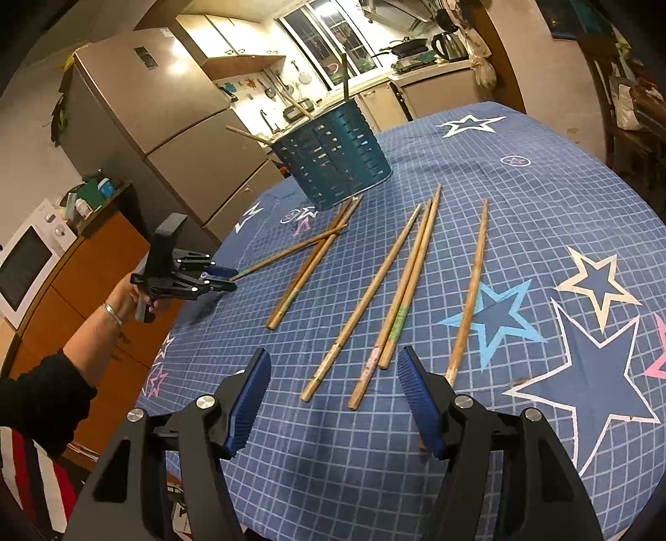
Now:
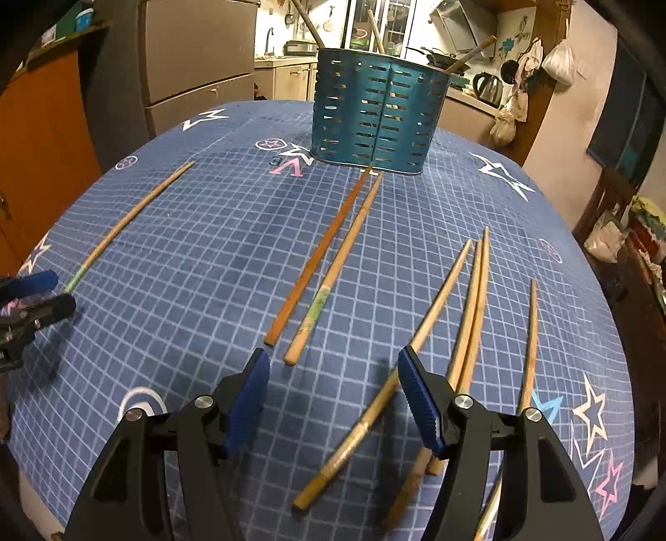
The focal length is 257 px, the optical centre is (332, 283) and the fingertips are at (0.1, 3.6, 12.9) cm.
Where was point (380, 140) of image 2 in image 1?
[343, 175]
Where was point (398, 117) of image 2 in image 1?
[341, 153]
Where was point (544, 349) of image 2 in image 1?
[499, 249]
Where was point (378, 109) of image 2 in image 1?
[327, 157]
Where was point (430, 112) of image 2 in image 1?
[359, 134]
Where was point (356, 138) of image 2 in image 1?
[330, 183]
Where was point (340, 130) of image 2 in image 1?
[316, 185]
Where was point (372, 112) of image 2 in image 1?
[326, 161]
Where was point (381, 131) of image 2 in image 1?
[339, 168]
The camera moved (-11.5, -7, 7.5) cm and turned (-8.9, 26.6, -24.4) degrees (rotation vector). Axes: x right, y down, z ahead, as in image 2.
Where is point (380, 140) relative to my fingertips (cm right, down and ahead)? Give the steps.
Match in image 1: (343, 175)
Lens distortion: noticeable, but triangulation still works here
Corrected for the turn = (343, 175) rotated by (8.9, -26.6, 24.4) degrees = (278, 108)
Disparity in x = 278 - 380 = -102 px
Pixels from centre = 278 - 332 = -54 px
Depth = (focal length * move right - pixels from centre * move ahead) / disparity = (257 * (-11.5) - (-54) * 7.5) / (-102) = (-2955.5 - (-405)) / (-102) = -2550.5 / (-102) = 25.0 cm
Right of the camera ≈ 5.4 cm
Down from the camera ≈ -15.9 cm
From the fingertips = (right, down, depth) - fingertips = (5.4, -15.9, 25.0) - (0.1, 3.6, 12.9) = (5.3, -19.5, 12.1) cm
Would closing now pinch that exact spot? no
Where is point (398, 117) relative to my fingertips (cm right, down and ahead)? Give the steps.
Match in image 1: (341, 153)
Lens distortion: noticeable, but triangulation still works here
Corrected for the turn = (341, 153) rotated by (8.9, -26.6, 24.4) degrees = (287, 83)
Disparity in x = 287 - 398 = -111 px
Pixels from centre = 287 - 332 = -45 px
Depth = (focal length * move right - pixels from centre * move ahead) / disparity = (257 * (-11.5) - (-45) * 7.5) / (-111) = (-2955.5 - (-337.5)) / (-111) = -2618 / (-111) = 23.6 cm
Right of the camera ≈ 7.4 cm
Down from the camera ≈ -18.6 cm
From the fingertips = (right, down, depth) - fingertips = (7.4, -18.6, 23.6) - (0.1, 3.6, 12.9) = (7.3, -22.2, 10.7) cm
Would closing now pinch that exact spot? no
